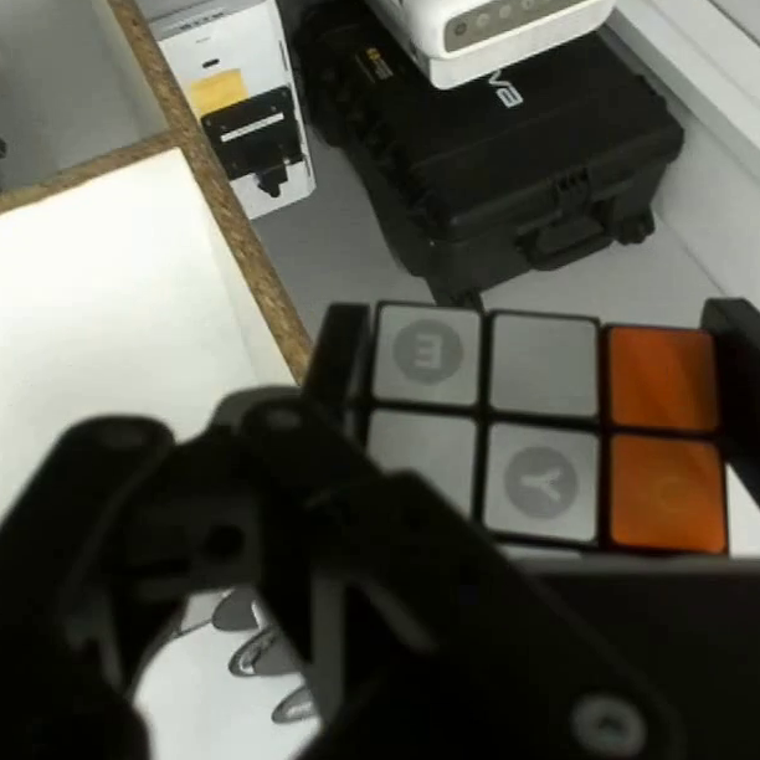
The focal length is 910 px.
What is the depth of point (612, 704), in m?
0.067
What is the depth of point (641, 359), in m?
0.158
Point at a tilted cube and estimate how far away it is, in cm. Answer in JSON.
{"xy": [544, 430], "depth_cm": 15.1}
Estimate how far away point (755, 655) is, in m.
0.083
